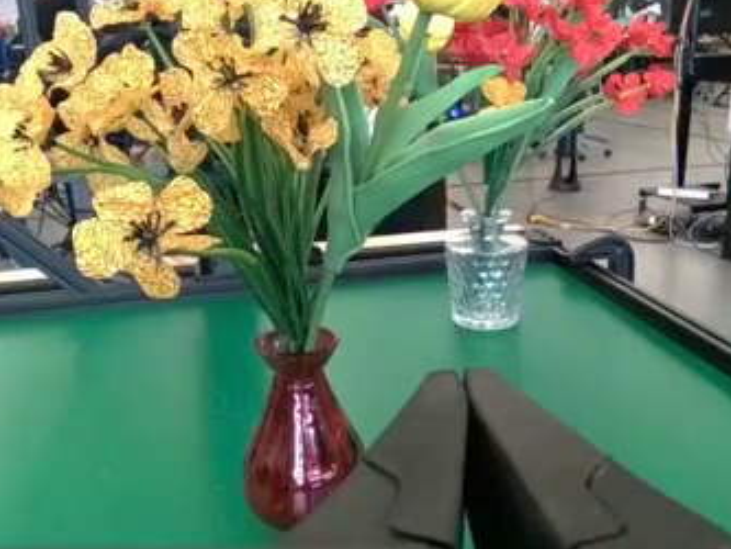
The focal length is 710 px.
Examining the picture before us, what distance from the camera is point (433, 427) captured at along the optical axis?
3.31 inches

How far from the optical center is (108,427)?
490 mm

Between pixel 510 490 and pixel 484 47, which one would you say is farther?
pixel 484 47

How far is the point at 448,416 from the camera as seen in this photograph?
88 millimetres

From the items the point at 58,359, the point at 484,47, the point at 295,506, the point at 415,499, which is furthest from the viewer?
the point at 58,359

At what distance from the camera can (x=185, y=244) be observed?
0.635 feet

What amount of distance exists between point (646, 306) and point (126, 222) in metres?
0.551

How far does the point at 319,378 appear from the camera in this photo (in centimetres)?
35.6

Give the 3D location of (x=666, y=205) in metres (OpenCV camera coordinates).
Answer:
(1.820, -0.417, 4.269)

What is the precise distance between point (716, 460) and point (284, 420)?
0.262 m

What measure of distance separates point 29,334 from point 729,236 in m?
3.666

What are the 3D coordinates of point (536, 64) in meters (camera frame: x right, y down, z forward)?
(0.127, -0.154, 0.526)

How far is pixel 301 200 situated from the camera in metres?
0.278

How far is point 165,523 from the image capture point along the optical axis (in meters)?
0.385

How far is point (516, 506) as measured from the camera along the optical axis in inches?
2.99

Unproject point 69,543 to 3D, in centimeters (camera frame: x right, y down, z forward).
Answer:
(-15.5, 14.1, 37.3)

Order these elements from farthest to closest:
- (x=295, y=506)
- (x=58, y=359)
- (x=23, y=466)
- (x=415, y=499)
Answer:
1. (x=58, y=359)
2. (x=23, y=466)
3. (x=295, y=506)
4. (x=415, y=499)

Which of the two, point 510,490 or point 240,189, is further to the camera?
point 240,189

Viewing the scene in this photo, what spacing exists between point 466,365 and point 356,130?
1.151 ft

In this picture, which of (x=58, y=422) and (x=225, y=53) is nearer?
(x=225, y=53)

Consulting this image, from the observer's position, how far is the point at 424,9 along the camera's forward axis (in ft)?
0.676

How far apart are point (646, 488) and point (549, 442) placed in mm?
13

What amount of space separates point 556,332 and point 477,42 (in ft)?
0.841
